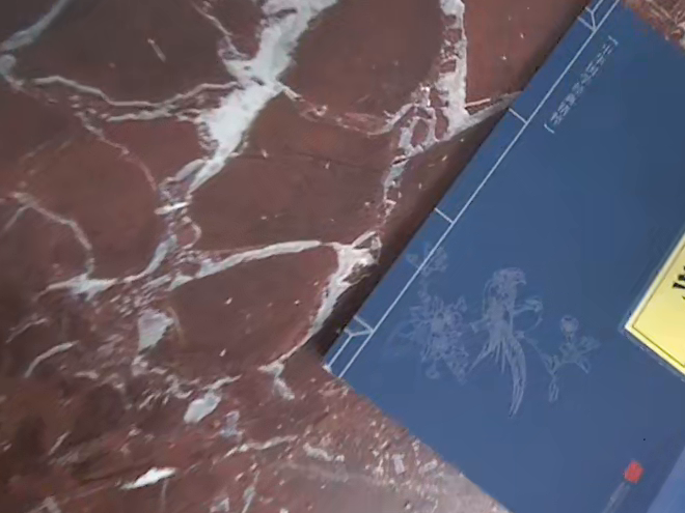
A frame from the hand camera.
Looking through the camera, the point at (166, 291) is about twenty-eight centimetres away.
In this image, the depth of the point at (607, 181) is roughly twenty-seven centimetres.
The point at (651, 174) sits twenty-seven centimetres from the camera.
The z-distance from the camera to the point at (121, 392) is twenty-eight centimetres.
